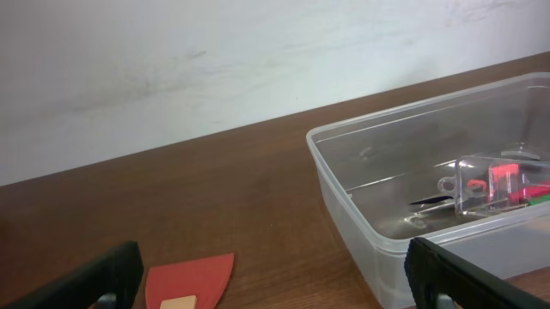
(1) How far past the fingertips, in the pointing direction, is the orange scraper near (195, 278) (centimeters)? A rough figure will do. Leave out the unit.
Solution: 13
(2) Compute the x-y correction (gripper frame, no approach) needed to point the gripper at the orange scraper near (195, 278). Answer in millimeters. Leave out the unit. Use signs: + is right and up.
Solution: [-84, -171]
